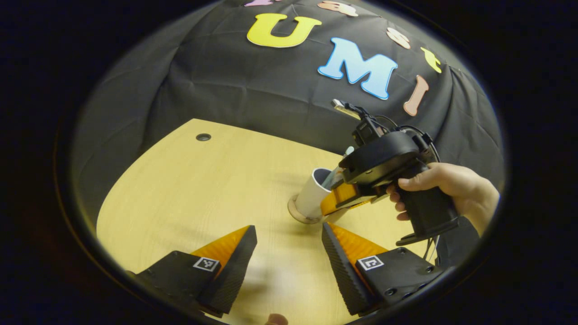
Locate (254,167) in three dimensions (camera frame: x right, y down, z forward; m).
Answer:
(-0.105, 0.003, 0.431)

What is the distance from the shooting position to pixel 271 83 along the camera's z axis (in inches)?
23.52

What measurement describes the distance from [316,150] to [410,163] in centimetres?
53.5

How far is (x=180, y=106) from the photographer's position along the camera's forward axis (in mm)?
619

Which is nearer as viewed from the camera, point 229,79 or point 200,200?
point 200,200

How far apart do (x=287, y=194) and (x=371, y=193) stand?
23.7 centimetres

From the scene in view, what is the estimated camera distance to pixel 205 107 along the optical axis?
0.645m

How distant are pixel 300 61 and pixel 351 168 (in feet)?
2.280

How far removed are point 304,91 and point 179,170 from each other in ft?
2.154

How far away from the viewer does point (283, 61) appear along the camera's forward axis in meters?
0.527

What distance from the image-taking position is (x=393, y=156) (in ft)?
0.376

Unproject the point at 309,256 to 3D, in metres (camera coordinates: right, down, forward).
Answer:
(0.046, 0.218, 0.251)

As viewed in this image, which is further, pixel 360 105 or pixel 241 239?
pixel 360 105

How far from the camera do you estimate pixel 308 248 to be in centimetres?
26.7

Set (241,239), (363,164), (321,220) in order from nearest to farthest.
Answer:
(241,239), (363,164), (321,220)

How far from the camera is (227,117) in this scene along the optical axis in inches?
27.34

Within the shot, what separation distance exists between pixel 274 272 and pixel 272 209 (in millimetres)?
170

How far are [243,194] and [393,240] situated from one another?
50.9cm

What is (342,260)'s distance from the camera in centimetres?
7.6

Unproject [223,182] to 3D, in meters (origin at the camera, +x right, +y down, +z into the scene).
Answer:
(-0.168, 0.045, 0.348)

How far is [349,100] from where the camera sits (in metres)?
0.641

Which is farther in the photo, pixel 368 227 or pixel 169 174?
pixel 368 227

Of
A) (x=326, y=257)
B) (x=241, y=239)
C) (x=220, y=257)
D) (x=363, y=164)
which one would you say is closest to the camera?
(x=220, y=257)
